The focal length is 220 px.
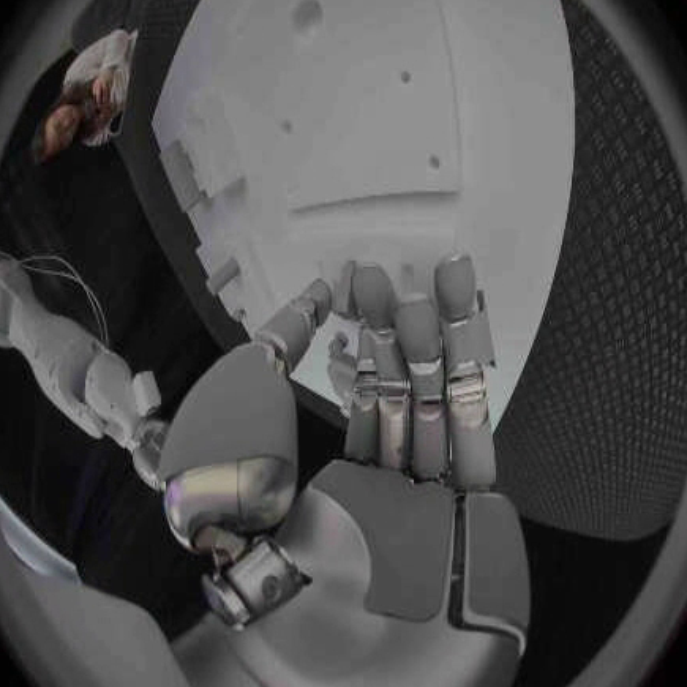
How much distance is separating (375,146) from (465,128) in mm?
41

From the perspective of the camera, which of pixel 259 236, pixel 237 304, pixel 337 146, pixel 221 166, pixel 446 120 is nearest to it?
pixel 446 120

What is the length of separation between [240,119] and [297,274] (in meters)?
0.11

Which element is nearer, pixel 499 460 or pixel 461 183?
pixel 461 183

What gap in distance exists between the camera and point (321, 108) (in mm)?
82

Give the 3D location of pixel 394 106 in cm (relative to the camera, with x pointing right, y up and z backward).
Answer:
(2.2, 8.0, -6.8)

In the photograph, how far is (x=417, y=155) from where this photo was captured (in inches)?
3.01

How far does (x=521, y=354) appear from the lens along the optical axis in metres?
0.10

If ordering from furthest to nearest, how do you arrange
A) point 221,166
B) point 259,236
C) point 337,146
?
point 259,236 > point 221,166 > point 337,146

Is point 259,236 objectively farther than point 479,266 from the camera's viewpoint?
Yes

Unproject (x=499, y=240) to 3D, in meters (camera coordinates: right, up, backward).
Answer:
(0.075, 0.039, -0.082)

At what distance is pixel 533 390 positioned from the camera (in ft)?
0.38

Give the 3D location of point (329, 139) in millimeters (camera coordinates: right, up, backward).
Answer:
(-7, 84, -91)

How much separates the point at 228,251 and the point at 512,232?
23.9 cm

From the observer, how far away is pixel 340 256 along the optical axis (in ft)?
0.44

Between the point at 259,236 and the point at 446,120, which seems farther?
the point at 259,236

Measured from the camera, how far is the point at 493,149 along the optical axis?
62 millimetres

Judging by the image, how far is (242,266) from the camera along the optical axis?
0.20 m

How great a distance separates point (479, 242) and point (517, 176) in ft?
0.11

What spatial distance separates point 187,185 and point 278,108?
0.416 ft

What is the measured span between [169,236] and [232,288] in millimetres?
285

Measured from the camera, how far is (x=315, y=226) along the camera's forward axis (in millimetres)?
140

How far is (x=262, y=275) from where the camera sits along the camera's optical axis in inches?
8.00
